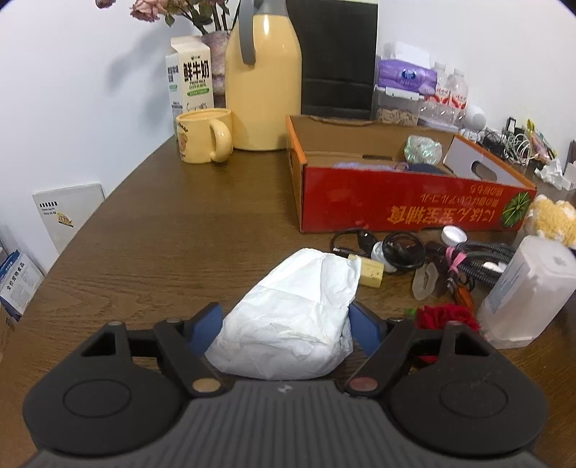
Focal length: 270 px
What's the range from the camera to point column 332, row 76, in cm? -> Approx. 49.5 centimetres
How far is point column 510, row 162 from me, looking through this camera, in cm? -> Approx. 57.2 centimetres
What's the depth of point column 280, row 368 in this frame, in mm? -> Approx. 122 millimetres
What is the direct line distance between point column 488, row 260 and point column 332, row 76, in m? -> Approx. 0.474 metres
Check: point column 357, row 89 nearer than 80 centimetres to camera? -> Yes
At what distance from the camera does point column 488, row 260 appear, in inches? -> Approx. 8.9 inches
